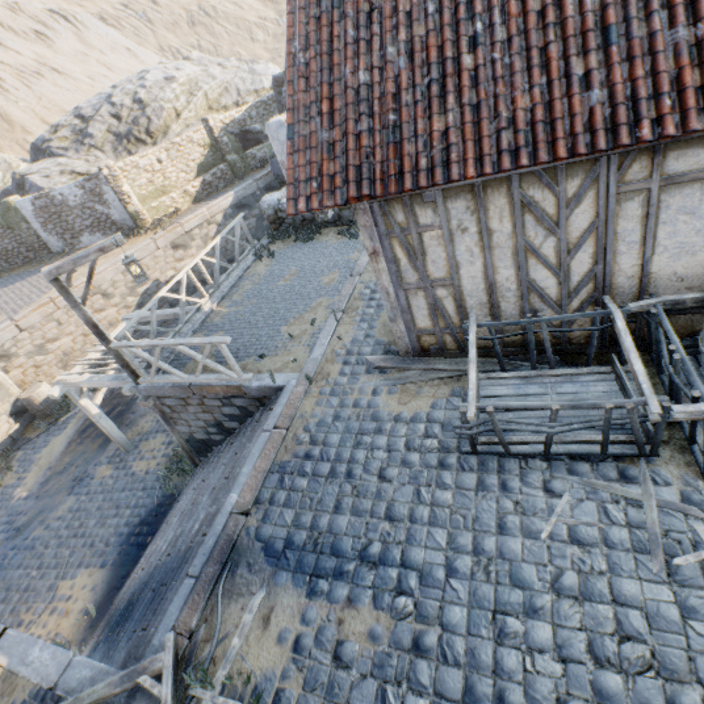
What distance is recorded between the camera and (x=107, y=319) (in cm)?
1754

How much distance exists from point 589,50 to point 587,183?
4.40 feet

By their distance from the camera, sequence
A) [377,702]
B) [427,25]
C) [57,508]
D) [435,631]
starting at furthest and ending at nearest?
[57,508]
[427,25]
[435,631]
[377,702]

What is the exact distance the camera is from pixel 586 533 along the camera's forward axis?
14.6 feet

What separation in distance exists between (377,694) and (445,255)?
4871 millimetres

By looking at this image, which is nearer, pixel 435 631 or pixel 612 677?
pixel 612 677

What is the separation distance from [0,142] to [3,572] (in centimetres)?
4860

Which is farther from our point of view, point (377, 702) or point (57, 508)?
point (57, 508)

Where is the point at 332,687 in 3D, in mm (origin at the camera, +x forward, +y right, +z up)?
(4139, -182, -3149)

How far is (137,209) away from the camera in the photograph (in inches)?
759

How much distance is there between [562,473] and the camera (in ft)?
16.3

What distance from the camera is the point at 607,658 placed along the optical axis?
12.1ft

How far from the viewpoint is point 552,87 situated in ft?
14.5

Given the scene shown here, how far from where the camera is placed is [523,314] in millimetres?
6030

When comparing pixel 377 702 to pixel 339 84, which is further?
pixel 339 84

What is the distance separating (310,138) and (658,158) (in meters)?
4.10

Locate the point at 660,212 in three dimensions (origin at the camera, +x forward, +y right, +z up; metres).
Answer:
(4.65, 3.43, 1.57)

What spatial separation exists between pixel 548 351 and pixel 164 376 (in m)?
7.36

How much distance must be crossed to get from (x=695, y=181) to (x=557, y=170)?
1357 mm

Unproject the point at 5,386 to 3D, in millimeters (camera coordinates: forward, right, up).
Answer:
(15540, -12857, -1261)

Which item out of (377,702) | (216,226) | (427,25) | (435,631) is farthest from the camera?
(216,226)

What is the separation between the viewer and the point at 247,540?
5591mm

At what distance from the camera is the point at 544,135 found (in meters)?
4.46
